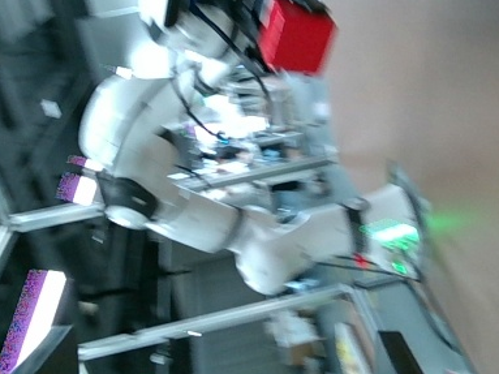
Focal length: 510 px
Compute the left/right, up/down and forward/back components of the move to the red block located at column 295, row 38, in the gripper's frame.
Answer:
3.8 centimeters right, 12.9 centimeters up, 27.3 centimeters forward
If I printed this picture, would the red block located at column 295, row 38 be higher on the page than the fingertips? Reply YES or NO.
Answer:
YES
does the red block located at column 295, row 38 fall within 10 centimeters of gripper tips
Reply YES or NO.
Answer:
NO
